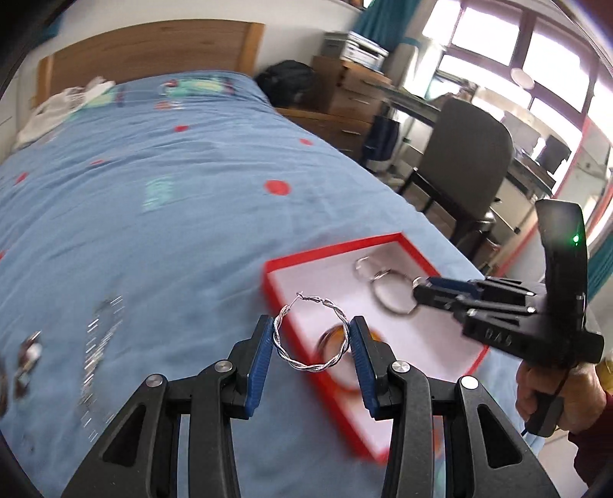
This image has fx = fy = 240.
> how far away is point (303, 327) from point (421, 314)
(Unit: cm) A rough figure will do. Answer in a sentence.
The direct distance between point (421, 314) and point (303, 327) works out to 15 centimetres.
> How far is point (369, 305) from where the picture was taken, in cm? A rough figure will do. Tell me briefly.
The range from the camera to point (369, 305) is 26 centimetres.
> How much farther from the viewer is point (185, 306) than point (484, 311), in cm? A rough figure will do. Answer in a sentence.
Point (185, 306) sits deeper in the scene than point (484, 311), by 7 centimetres.
> Which is further off, point (303, 327) or point (159, 361)? Answer in a sentence.
Between point (303, 327) and point (159, 361), the one lying at greater depth is point (303, 327).
> What depth does the camera see point (421, 314) at, in cm? A rough figure will do. Answer in a sentence.
From the look of it, point (421, 314) is 27 centimetres from the camera.
> How far back from the lens is point (421, 346), in cm? A rough figure will do. Answer in a sentence.
Seen from the camera, point (421, 346) lies at a depth of 23 centimetres.
> how far between point (484, 311) and point (185, 306)
(Unit: cm) A rough figure will do. Answer in a sentence.
Measured point to point, point (484, 311) and point (185, 306) are 24 centimetres apart.
